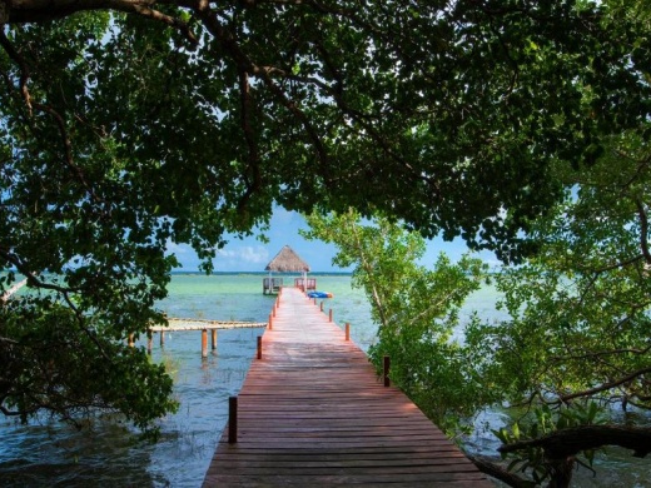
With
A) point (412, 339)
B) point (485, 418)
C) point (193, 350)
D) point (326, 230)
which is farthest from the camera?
point (193, 350)

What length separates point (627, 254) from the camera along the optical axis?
1050 cm

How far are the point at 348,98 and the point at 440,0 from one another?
1834 millimetres

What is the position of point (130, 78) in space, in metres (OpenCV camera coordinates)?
(-2.13, -1.81, 6.29)

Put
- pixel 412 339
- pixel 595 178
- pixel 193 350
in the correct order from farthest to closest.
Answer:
1. pixel 193 350
2. pixel 412 339
3. pixel 595 178

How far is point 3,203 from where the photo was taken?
20.7 ft

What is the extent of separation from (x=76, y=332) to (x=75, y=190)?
2066 millimetres

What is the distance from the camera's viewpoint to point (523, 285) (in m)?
11.7

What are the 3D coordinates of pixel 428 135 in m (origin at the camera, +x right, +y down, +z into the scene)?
(1.26, -1.32, 7.09)

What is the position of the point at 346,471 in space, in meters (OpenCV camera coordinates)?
(0.20, 2.22, 5.64)

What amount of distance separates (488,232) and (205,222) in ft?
11.6

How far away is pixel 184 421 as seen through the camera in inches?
579

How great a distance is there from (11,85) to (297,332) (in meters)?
12.8

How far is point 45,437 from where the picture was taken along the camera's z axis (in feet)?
43.7

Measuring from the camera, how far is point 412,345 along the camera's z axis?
37.3 feet

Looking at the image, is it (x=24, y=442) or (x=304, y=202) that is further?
(x=24, y=442)

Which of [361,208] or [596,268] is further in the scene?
[596,268]

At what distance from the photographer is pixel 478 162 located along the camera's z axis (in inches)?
245

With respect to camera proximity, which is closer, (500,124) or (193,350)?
(500,124)

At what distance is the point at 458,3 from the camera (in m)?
5.14

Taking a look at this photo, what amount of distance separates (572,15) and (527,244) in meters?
2.29

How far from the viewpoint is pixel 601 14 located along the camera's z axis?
15.5 feet

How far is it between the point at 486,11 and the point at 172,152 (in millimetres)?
3077
